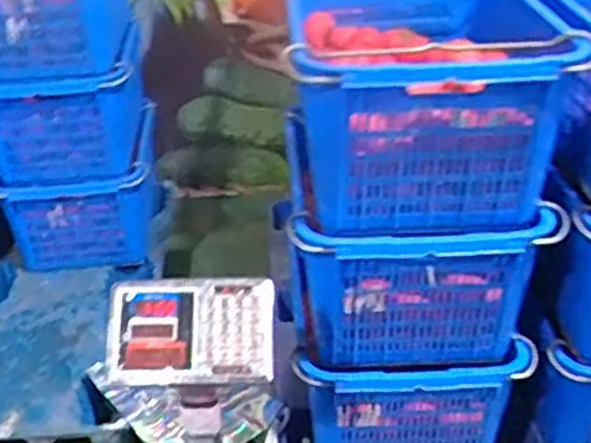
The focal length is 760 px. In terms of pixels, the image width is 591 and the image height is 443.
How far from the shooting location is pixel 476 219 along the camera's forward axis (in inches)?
49.05

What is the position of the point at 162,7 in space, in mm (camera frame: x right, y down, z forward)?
(-423, -680, 2436)

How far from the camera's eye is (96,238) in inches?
91.48

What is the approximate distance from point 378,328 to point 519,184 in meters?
0.368

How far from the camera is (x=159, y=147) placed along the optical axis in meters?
2.661

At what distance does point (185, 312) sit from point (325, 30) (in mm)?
653

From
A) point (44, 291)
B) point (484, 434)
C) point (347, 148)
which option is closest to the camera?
point (347, 148)

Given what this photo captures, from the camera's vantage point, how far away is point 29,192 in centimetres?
224.1

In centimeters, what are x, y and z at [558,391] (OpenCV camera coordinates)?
(49.6, 32.2, 145.4)

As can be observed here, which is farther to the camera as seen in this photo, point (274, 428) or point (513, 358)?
point (274, 428)

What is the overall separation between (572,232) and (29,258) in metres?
1.689

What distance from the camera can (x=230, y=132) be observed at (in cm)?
260.1

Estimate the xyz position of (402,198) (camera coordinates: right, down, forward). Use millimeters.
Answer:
(170, -36, 1230)

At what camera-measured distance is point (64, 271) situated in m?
2.345

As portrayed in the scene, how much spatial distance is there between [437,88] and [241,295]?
1.399 ft

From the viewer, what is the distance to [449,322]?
1383mm

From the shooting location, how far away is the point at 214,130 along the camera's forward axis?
2.628 m

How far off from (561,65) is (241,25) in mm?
1425

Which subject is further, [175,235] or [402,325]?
[175,235]

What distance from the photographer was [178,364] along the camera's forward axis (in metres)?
1.134

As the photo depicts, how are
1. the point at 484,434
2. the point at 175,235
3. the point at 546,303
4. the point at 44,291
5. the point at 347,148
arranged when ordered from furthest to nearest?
the point at 175,235
the point at 44,291
the point at 484,434
the point at 546,303
the point at 347,148

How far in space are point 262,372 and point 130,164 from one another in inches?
48.07
